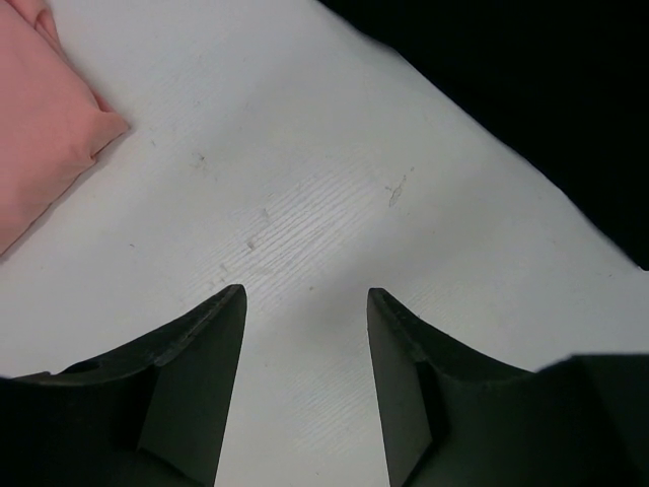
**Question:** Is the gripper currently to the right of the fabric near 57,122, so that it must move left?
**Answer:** yes

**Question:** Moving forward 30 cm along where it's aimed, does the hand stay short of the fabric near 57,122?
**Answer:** no

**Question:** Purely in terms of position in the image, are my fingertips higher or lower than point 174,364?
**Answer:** higher

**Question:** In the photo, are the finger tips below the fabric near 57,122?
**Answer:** yes

